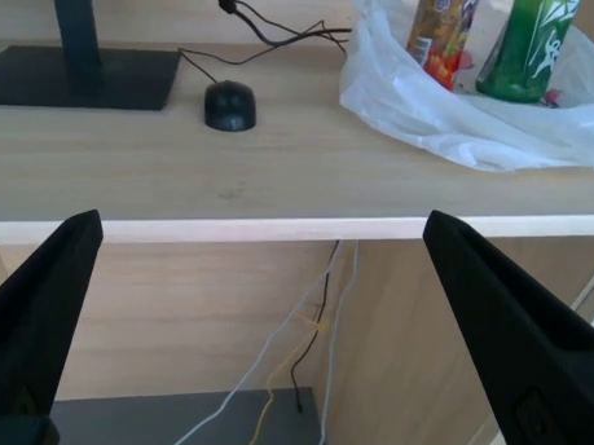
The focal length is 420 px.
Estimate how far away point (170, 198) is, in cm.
28.7
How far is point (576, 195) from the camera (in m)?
0.322
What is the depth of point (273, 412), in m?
1.109
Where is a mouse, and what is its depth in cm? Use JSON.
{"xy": [231, 97], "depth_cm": 39.4}
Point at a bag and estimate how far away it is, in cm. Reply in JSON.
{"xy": [492, 135], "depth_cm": 33.7}
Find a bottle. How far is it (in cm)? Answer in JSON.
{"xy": [515, 75], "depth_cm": 43.8}
